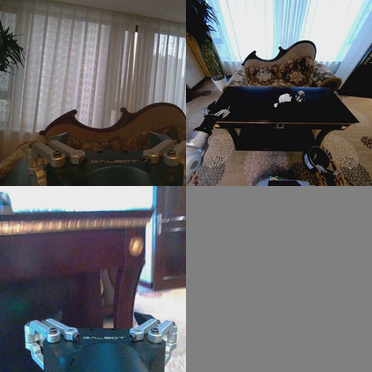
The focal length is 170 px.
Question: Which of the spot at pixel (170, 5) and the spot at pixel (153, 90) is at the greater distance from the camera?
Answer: I think the spot at pixel (153, 90).

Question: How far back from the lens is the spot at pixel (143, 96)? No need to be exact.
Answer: About 2.6 m from the camera.

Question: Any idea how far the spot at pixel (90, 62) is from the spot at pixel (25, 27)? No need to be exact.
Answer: Around 1.0 m, point to point.

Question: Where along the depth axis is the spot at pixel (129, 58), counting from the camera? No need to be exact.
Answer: 2.6 m or so.

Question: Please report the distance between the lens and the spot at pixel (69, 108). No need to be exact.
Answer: Approximately 2.4 m.

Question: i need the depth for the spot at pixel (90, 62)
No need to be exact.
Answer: Looks like 2.5 m.

